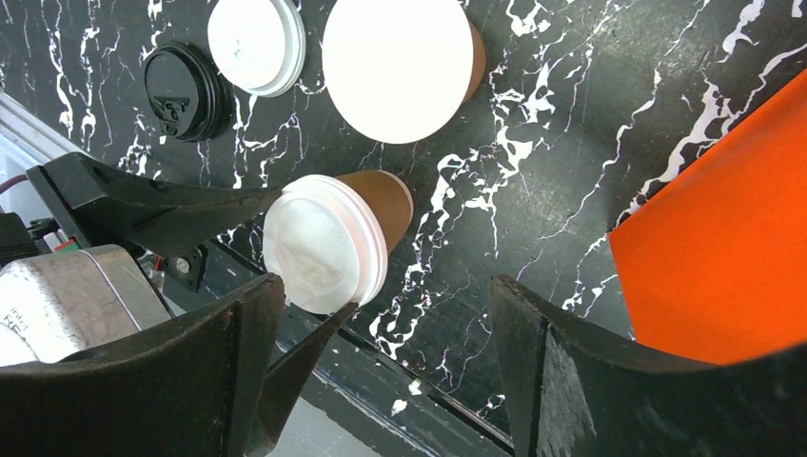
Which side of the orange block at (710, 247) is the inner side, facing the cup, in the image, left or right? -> left
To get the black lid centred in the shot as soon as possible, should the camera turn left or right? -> left
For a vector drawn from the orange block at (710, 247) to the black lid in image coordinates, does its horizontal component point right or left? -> left
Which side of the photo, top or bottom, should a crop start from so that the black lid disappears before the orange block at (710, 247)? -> top
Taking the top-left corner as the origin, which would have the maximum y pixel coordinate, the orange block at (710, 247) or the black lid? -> the orange block
